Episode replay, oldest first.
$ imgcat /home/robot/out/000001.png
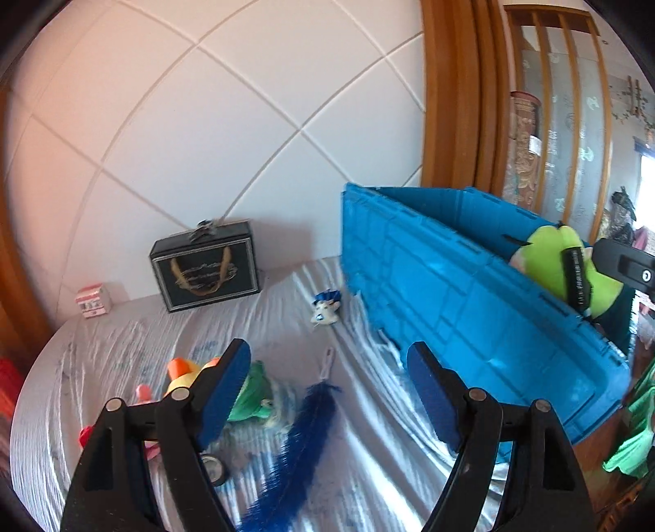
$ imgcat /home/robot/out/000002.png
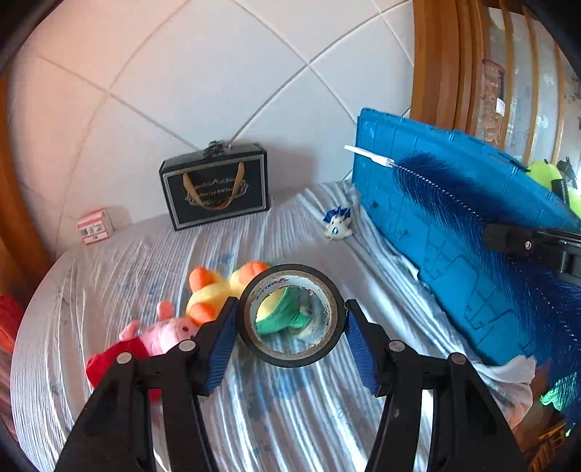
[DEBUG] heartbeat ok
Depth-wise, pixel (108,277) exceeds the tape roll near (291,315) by 10.1 cm.
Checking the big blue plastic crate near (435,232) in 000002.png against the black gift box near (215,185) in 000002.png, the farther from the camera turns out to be the black gift box.
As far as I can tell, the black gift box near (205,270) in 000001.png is 57.7 cm from the camera.
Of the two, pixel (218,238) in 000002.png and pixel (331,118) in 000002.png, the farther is pixel (331,118) in 000002.png.
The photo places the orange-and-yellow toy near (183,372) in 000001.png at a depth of 34.5 cm.
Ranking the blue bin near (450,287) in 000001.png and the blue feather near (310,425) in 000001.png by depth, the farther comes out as the blue feather.
